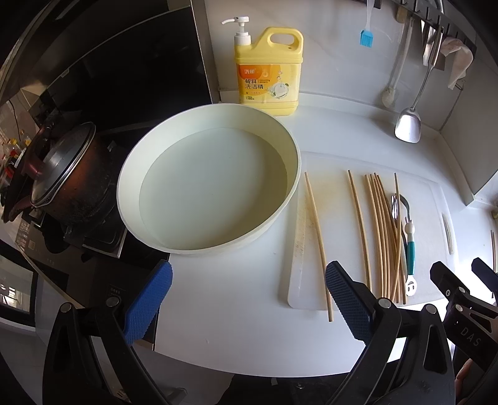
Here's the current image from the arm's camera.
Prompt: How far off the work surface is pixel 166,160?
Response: Its height is 0.027 m.

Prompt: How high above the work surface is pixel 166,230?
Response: Its height is 0.025 m.

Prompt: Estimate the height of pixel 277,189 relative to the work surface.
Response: Its height is 0.023 m.

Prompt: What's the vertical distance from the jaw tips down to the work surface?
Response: I'd estimate 0.134 m.

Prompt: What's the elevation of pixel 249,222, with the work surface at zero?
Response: It's 0.024 m up.

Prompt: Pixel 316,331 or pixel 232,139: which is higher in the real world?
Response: It's pixel 232,139.

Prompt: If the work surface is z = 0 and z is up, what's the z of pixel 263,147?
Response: It's 0.025 m up.

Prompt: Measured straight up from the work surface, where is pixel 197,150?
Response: It's 0.026 m up.

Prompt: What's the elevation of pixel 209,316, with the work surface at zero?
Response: Its height is 0.000 m.

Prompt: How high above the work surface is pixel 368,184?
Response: It's 0.017 m up.

